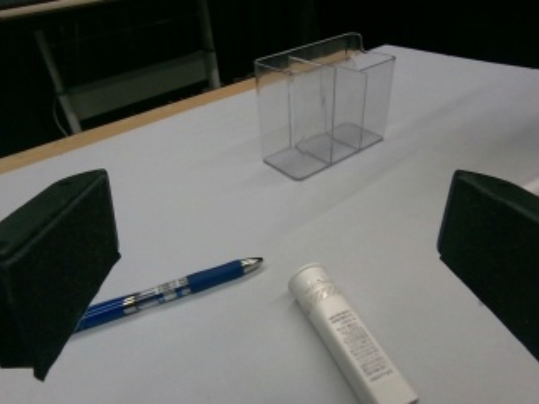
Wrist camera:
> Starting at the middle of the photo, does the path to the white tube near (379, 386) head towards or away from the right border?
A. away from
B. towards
B. towards
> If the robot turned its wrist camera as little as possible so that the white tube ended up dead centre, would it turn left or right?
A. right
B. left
A. right
